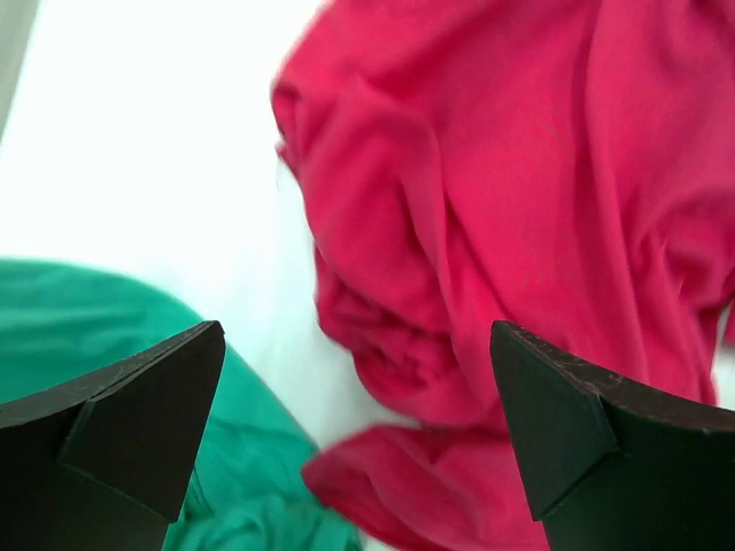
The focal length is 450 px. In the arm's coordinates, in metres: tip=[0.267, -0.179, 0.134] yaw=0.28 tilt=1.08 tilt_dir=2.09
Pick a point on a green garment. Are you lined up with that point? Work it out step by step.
Green garment: at (72, 320)
Spot straight below the gripper: (419, 335)
Offset right in the picture ≈ -0.232 m
Offset up in the picture ≈ 0.012 m
Picture right, in the arm's axes = (cos(yaw), sin(yaw)) = (cos(0.28), sin(0.28)) = (0.961, 0.276)
Picture up, in the arm's axes = (-sin(yaw), cos(yaw)) = (-0.276, 0.961)
Move = offset right × picture right + offset up × picture up = -0.232 × (0.961, 0.276) + 0.012 × (-0.276, 0.961) = (-0.226, -0.053) m
Goal = tip + move = (0.267, -0.179) + (-0.226, -0.053) = (0.041, -0.232) m
Length of the move = √((-0.226)² + (-0.053)²) = 0.232 m
Lined up (within 0.02 m)? 0.232 ≥ 0.02, so no
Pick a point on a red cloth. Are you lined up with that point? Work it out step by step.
Red cloth: at (519, 161)
Spot straight below the gripper: (419, 335)
Offset right in the picture ≈ 0.049 m
Offset up in the picture ≈ 0.081 m
Picture right, in the arm's axes = (cos(yaw), sin(yaw)) = (cos(0.28), sin(0.28)) = (0.961, 0.276)
Picture up, in the arm's axes = (-sin(yaw), cos(yaw)) = (-0.276, 0.961)
Move = offset right × picture right + offset up × picture up = 0.049 × (0.961, 0.276) + 0.081 × (-0.276, 0.961) = (0.025, 0.091) m
Goal = tip + move = (0.267, -0.179) + (0.025, 0.091) = (0.292, -0.088) m
Length of the move = √(0.025² + 0.091²) = 0.094 m
Lined up (within 0.02 m)? 0.094 ≥ 0.02, so no
